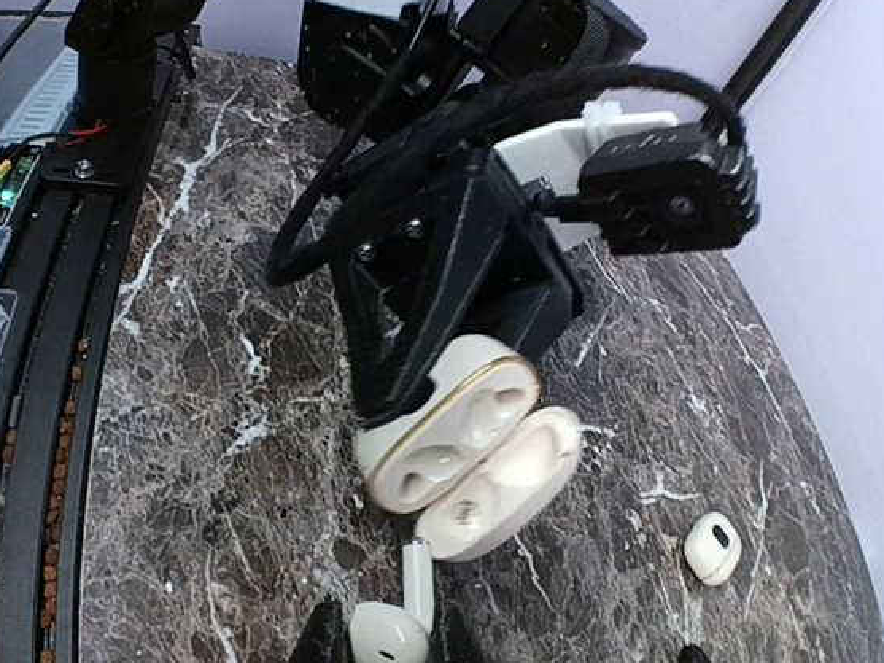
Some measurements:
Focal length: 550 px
Is the gripper going to be short of the white charging case near (415, 458) even after moving 0.03 metres in the direction it points? Yes or no? Yes
Q: lateral offset of the white charging case near (415, 458) from the end effector's fingertips. Use m. 0.008 metres to the right
how far r the fingers from the white earbud near (390, 635)
Use m. Approx. 0.013 metres
Looking through the gripper camera, what's the vertical distance between the gripper's aim line and the white charging case near (415, 458)? Use m. 0.003 metres up
